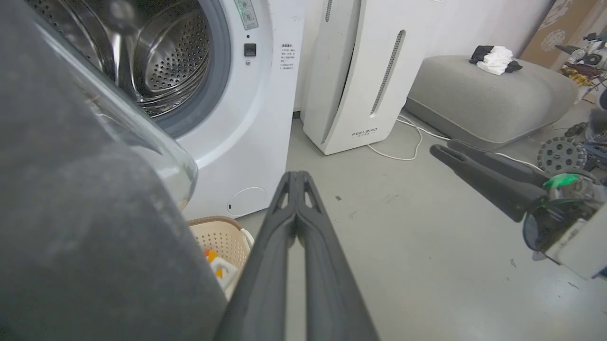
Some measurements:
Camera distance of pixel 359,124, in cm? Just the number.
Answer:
94
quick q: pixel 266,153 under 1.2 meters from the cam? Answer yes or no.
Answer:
Yes
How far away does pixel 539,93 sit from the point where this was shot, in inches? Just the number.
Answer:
41
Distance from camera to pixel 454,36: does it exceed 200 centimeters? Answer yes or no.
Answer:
No
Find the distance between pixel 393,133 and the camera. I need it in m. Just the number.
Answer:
1.21
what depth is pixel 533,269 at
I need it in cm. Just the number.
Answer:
68
